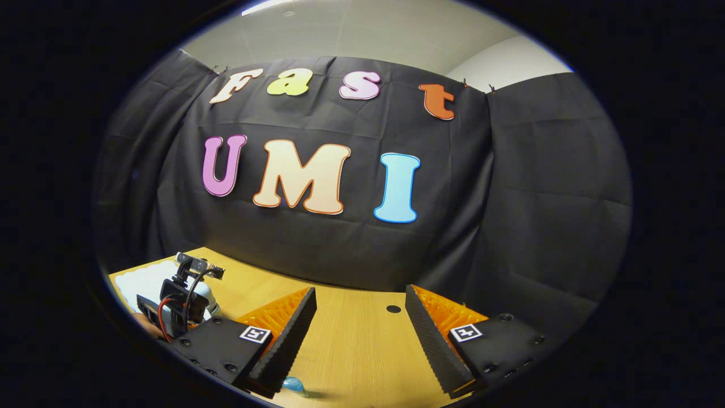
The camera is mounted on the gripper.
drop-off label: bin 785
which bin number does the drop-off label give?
bin 785
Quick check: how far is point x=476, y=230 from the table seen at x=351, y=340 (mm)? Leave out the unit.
745
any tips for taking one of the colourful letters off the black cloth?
peel it off gently by the edges
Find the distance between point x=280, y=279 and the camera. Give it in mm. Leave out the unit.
648
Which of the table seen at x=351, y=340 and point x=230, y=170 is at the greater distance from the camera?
point x=230, y=170
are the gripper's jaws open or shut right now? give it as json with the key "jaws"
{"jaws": "open"}
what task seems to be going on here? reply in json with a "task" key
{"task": "using a two-finger gripper over a tabletop, perhaps to pick up a small blue item"}
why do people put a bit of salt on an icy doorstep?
salt lowers the freezing point of water, so the ice melts and the step gets less slippery.
